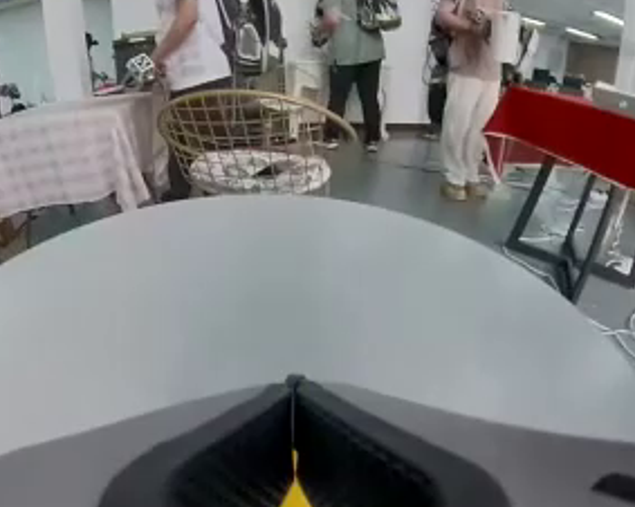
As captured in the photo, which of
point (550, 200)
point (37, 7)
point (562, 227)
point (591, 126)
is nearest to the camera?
point (591, 126)

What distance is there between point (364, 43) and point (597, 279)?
91.08 inches

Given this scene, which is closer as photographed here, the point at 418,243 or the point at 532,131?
the point at 418,243

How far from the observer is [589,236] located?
1.600 meters

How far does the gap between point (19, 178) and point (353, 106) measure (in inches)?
106.33

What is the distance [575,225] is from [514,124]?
2.203 ft

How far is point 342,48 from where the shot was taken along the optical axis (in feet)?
8.071

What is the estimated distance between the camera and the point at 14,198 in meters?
1.030

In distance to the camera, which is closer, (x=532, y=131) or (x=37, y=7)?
(x=532, y=131)

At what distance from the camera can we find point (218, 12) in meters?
1.066

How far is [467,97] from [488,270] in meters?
1.816

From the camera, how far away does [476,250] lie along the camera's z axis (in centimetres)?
28.3

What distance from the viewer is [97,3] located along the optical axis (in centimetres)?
338.1

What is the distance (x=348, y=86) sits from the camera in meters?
2.678

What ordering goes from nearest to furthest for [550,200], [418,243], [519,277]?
[519,277] → [418,243] → [550,200]

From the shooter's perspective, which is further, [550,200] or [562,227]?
[550,200]

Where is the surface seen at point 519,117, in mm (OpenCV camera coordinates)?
(830, -536, 1206)

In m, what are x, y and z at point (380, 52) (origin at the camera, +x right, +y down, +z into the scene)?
(0.545, -1.661, 2.512)

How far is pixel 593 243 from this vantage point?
107.3 centimetres

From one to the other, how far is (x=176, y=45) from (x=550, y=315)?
1319 millimetres

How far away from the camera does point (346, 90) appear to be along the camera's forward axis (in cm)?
269.1

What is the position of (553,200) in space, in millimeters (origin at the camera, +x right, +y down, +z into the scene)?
(1635, -337, 2081)

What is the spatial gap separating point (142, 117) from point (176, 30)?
1.523ft
